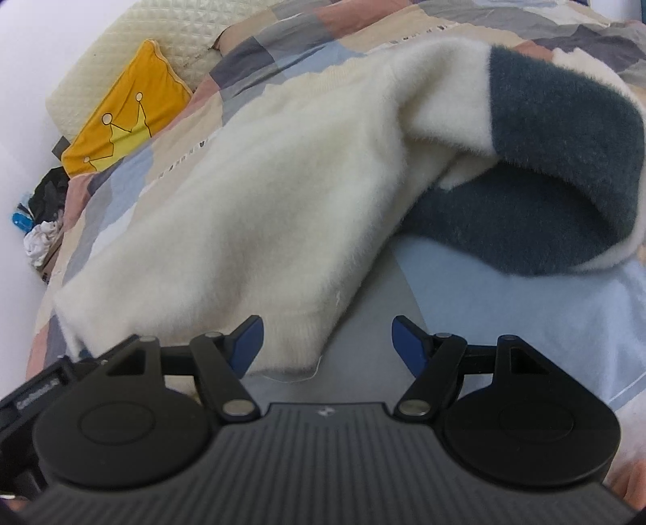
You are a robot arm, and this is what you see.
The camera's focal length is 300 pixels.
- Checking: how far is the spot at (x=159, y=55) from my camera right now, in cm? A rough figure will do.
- About 75 centimeters from the camera.
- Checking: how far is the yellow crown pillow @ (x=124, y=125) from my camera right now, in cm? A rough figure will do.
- About 79 centimeters from the camera.
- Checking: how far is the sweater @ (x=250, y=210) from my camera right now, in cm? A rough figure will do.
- About 18 centimeters from the camera.
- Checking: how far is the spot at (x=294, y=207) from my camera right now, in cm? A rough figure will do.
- About 18 centimeters from the camera.
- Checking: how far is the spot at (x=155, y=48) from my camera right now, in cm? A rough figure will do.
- About 73 centimeters from the camera.
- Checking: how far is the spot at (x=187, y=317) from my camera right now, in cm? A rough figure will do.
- About 17 centimeters from the camera.
